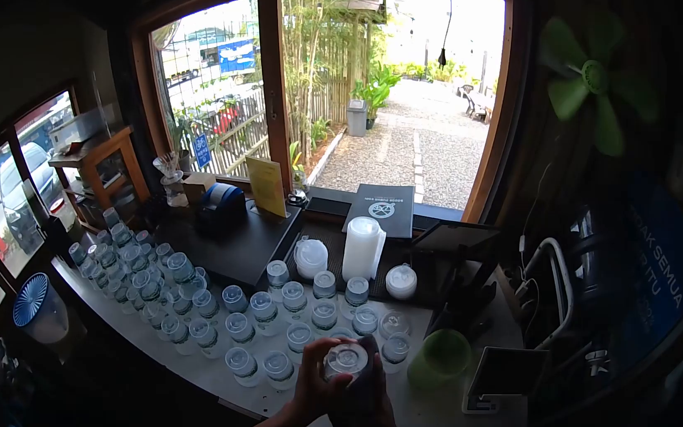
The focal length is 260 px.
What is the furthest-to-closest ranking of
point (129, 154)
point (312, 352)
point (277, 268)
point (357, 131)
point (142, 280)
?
point (357, 131) > point (129, 154) > point (277, 268) > point (142, 280) > point (312, 352)

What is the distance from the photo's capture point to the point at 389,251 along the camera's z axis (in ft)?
2.794

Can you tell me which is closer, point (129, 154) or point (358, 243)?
point (358, 243)

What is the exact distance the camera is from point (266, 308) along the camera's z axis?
1.972ft

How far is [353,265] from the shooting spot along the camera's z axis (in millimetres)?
744

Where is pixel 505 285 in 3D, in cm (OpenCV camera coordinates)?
(58.2, 25.1, 74.1)

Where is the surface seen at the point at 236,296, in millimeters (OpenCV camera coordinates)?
(-271, 217, 603)

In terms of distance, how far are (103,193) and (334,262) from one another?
3.254 ft

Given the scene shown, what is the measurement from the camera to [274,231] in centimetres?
91.7

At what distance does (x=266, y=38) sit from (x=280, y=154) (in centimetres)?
44.5

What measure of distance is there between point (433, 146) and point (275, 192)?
4311 millimetres

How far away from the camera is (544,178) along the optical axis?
603mm

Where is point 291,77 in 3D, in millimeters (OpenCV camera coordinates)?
(-578, -1639, 2724)

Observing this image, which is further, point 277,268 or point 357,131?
point 357,131

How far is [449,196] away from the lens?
326.0 cm

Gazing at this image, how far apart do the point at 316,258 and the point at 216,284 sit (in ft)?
1.149

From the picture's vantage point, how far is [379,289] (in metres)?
0.769

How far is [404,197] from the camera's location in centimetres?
100.9

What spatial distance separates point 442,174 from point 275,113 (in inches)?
132.42

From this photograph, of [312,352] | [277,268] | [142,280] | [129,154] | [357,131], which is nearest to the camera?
[312,352]

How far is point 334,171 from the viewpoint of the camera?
11.665 ft

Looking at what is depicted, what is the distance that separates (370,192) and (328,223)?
0.758 ft

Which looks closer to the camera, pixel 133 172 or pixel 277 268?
pixel 277 268
